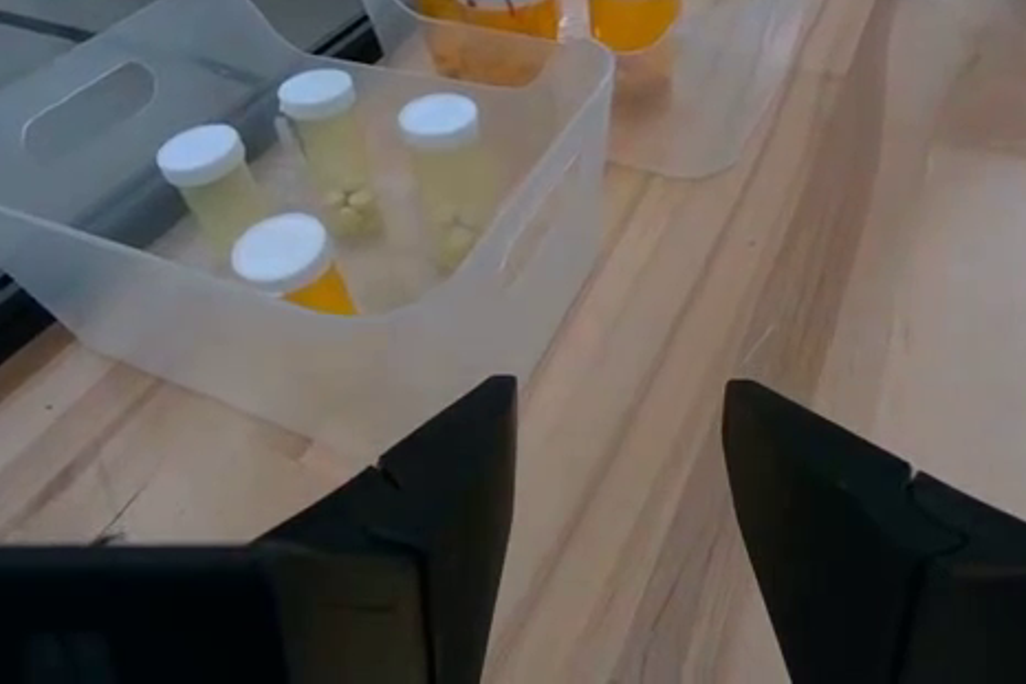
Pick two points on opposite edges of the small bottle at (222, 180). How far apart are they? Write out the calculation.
Physical size ≈ 2.3 cm
Edges: (188, 204), (246, 164)
Apparent size = √((246 − 188)² + (204 − 164)²) = 70 px
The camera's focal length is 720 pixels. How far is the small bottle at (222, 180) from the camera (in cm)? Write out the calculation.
Depth = focal length × physical size / apparent size = 720 × 2.3 / 70 = 23.7 cm
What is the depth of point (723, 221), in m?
0.294
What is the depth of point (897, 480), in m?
0.072
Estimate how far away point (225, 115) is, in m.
0.320
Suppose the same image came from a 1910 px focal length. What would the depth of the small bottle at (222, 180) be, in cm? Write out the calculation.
Depth = focal length × physical size / apparent size = 1910 × 2.3 / 70 = 62.8 cm
